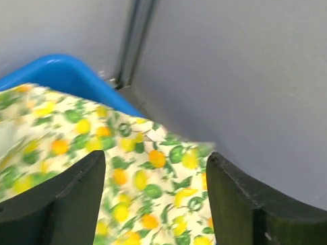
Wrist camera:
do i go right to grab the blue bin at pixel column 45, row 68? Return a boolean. false
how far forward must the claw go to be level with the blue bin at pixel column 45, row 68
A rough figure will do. about 21cm
